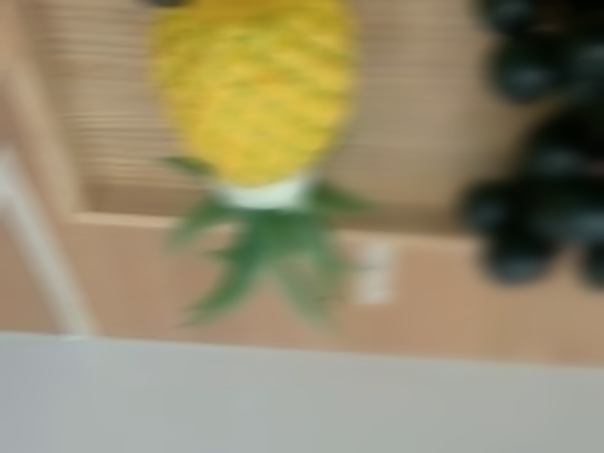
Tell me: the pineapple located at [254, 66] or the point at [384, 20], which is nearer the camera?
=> pineapple located at [254, 66]
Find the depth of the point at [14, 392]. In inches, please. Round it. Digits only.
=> 19
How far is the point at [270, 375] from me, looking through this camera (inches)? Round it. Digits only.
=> 19
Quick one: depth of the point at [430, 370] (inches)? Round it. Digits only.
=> 19
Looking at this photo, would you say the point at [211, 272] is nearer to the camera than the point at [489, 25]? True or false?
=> false
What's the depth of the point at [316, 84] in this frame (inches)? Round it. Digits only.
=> 9
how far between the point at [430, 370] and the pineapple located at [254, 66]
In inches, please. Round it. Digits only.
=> 12
